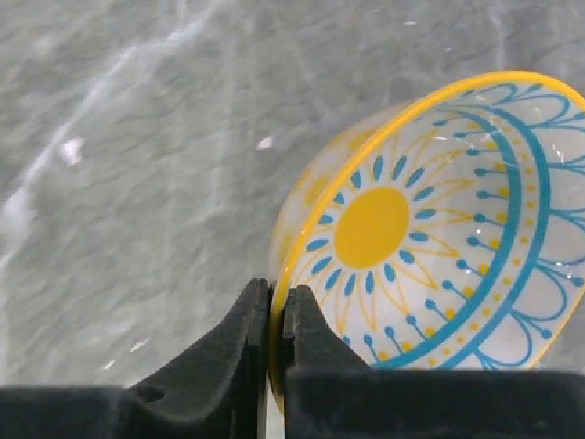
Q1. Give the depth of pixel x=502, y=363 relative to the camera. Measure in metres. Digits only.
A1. 0.183

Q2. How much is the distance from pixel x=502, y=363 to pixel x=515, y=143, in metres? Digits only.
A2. 0.074

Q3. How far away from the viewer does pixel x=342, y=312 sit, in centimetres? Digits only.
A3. 18.2

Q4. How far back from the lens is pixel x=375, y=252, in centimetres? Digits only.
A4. 18.5

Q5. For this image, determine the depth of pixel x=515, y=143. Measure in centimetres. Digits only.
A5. 17.0

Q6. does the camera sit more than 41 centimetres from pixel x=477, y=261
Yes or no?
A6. no

